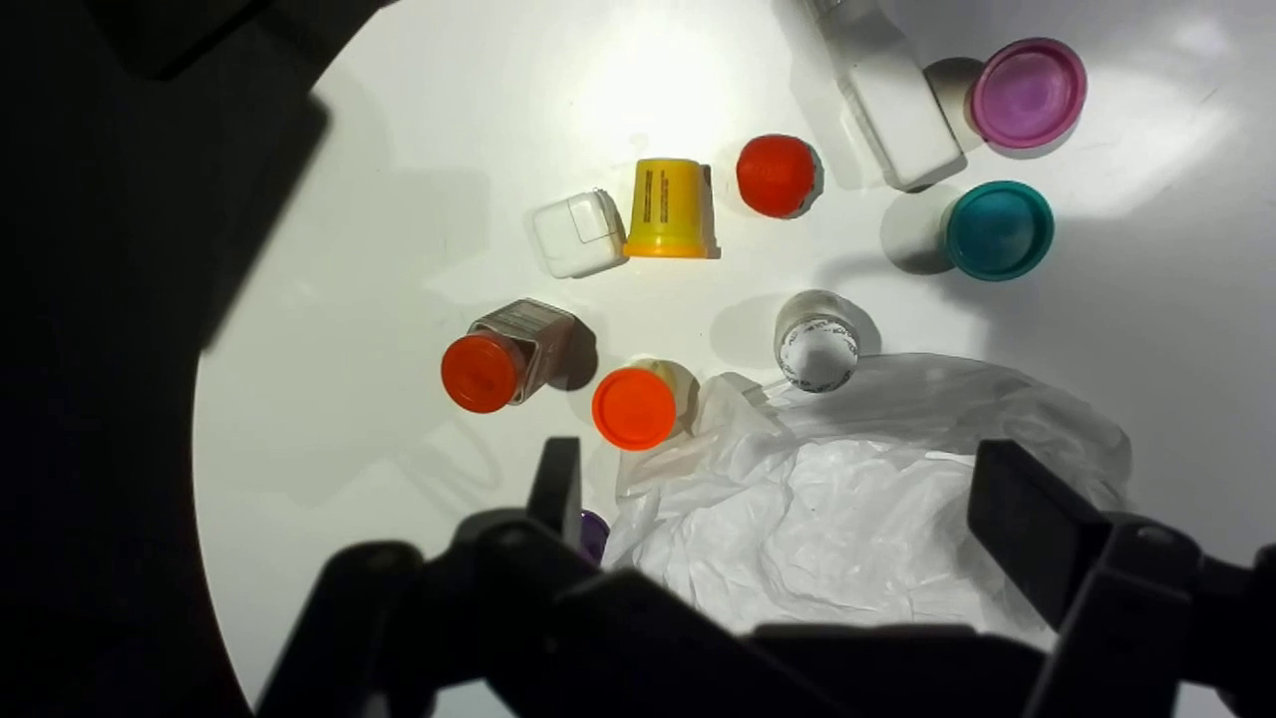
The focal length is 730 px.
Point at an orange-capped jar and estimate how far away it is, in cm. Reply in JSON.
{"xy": [634, 408], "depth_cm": 44.3}
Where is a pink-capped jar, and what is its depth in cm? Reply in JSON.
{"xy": [1029, 91], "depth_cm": 35.8}
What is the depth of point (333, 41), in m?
0.476
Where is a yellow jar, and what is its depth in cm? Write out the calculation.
Location: (669, 206)
Edges: (666, 160), (666, 256)
Size in the image = 256 - 160 = 96 px
Physical size ≈ 5.6 cm
Distance from the camera = focal length × physical size / size in the image = 730 × 5.6 / 96 = 42.6 cm
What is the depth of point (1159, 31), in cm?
38.3
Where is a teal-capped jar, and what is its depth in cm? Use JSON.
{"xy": [1001, 231], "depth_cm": 37.6}
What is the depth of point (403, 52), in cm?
46.9
